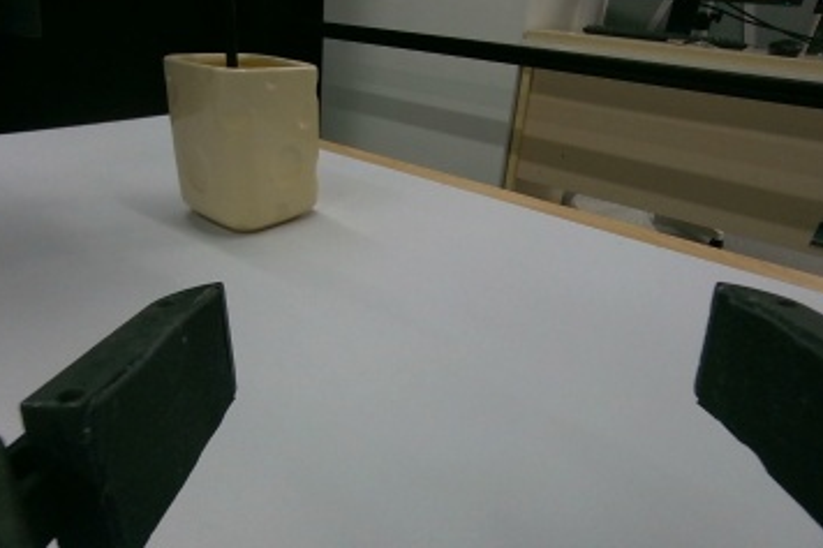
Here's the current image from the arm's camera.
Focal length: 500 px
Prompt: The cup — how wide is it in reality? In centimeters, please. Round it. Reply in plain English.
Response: From the image, the width of the cup is estimated at 10 centimetres.

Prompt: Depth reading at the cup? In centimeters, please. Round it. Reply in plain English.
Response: The scene depth at the cup is 32 centimetres.

